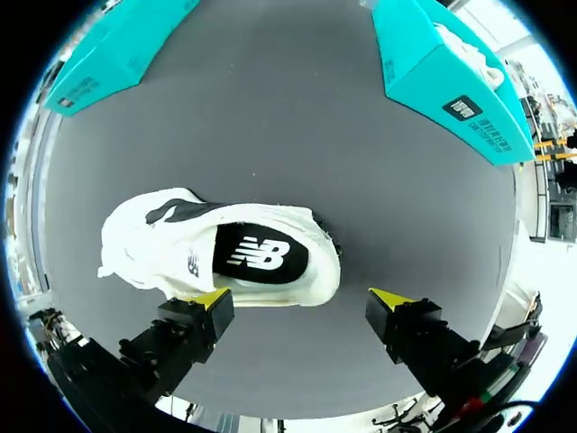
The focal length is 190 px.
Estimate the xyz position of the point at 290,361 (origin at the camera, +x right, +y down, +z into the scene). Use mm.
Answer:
(-16, 216, 237)

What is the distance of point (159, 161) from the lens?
0.629 feet

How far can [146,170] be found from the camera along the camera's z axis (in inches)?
7.47

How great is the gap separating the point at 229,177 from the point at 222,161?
0.89 inches

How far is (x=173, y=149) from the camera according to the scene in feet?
0.634

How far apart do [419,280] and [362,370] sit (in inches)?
7.66

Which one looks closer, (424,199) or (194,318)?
(194,318)

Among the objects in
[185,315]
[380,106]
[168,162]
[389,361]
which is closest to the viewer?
[185,315]

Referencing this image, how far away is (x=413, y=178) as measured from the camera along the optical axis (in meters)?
0.234

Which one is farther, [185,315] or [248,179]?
[248,179]

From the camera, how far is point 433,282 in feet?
0.836

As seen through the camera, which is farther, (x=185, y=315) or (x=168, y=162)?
(x=168, y=162)

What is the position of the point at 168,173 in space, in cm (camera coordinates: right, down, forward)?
(-17.1, -6.3, 19.5)

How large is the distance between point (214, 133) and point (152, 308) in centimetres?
27.6

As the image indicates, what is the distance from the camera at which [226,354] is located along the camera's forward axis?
22.5 centimetres

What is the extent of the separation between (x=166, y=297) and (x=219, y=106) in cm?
27.3

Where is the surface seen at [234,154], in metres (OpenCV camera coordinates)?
(-0.078, -0.080, 0.205)

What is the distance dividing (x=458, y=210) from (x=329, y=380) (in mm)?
380

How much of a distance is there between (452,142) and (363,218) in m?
0.241

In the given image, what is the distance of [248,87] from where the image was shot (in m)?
0.197

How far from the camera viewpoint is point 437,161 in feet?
0.780

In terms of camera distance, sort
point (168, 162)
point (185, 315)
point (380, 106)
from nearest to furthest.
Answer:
point (185, 315), point (168, 162), point (380, 106)

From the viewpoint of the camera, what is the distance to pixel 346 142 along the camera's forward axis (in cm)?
21.8
